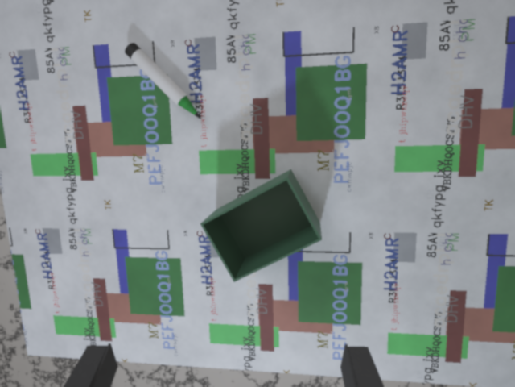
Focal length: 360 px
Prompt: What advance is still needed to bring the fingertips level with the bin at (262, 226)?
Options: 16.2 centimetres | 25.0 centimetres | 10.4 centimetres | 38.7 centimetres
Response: 25.0 centimetres

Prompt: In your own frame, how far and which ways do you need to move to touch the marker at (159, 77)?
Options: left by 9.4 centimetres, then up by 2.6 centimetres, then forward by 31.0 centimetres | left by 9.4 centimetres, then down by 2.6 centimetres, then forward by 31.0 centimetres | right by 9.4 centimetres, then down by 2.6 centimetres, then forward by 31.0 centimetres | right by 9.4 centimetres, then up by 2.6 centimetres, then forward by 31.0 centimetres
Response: left by 9.4 centimetres, then up by 2.6 centimetres, then forward by 31.0 centimetres

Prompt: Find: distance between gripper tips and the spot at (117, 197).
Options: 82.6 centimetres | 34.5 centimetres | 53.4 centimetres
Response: 34.5 centimetres

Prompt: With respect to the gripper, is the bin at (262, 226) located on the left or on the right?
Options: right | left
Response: right

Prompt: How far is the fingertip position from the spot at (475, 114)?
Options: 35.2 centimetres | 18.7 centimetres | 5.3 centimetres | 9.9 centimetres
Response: 35.2 centimetres

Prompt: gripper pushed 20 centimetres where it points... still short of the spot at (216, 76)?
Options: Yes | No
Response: Yes

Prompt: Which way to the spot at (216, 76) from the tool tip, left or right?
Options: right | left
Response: left

